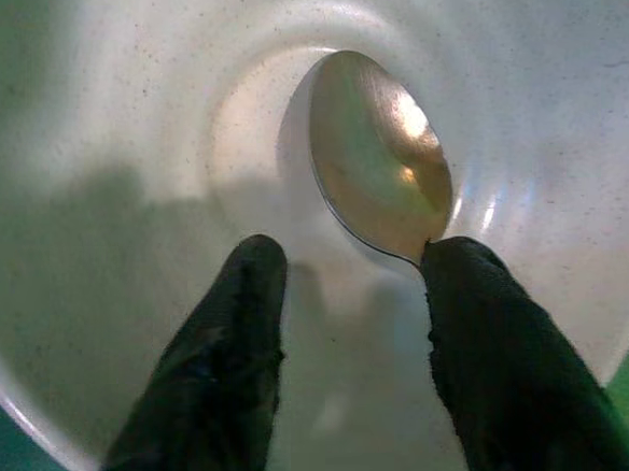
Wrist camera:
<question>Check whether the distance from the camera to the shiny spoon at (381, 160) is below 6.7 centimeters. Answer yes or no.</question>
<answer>no</answer>
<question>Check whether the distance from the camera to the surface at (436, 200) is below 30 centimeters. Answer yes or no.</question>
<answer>yes</answer>
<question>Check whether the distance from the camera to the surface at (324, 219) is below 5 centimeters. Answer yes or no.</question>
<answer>no</answer>
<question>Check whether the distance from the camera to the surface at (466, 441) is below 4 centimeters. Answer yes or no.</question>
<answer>no</answer>
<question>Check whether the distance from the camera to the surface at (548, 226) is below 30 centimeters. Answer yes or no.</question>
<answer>yes</answer>
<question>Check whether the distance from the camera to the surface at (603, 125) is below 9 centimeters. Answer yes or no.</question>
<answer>no</answer>
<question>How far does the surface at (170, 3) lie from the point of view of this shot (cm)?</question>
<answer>9.8</answer>
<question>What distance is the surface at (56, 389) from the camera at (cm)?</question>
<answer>6.9</answer>
